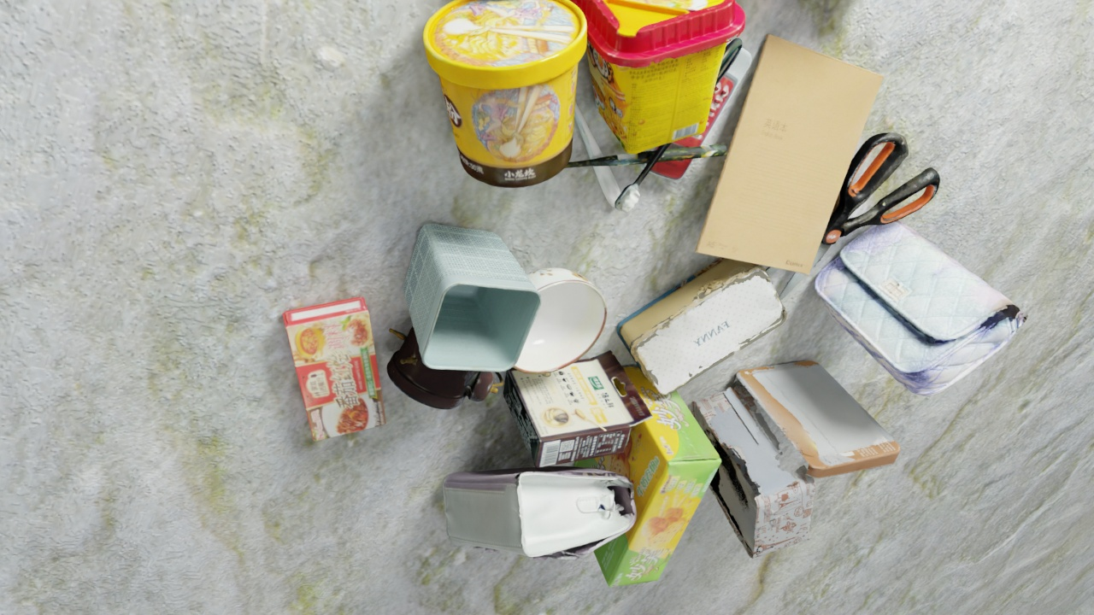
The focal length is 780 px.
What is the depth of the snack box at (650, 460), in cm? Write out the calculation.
Edge pixels: (682, 397), (597, 561)
Physical size across the view: about 21.6 cm
Size in pixels = sqrt((682 - 597)^2 + (561 - 397)^2) = 185 px
Distance = focal length * physical size / size in pixels = 780 * 21.6 / 185 = 91.1 cm
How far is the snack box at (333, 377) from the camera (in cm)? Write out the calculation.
Edge pixels: (323, 303), (352, 433)
Physical size across the view: about 12.9 cm
Size in pixels = sqrt((352 - 323)^2 + (433 - 303)^2) = 133 px
Distance = focal length * physical size / size in pixels = 780 * 12.9 / 133 = 75.7 cm
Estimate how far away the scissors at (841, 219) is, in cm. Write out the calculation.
Edge pixels: (779, 289), (939, 184)
Physical size across the view: about 21.1 cm
Size in pixels = sqrt((939 - 779)^2 + (289 - 184)^2) = 191 px
Distance = focal length * physical size / size in pixels = 780 * 21.1 / 191 = 86.2 cm
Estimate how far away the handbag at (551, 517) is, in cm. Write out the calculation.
Edge pixels: (443, 511), (636, 512)
Physical size across the view: about 21.2 cm
Size in pixels = sqrt((636 - 443)^2 + (512 - 511)^2) = 193 px
Distance = focal length * physical size / size in pixels = 780 * 21.2 / 193 = 85.7 cm
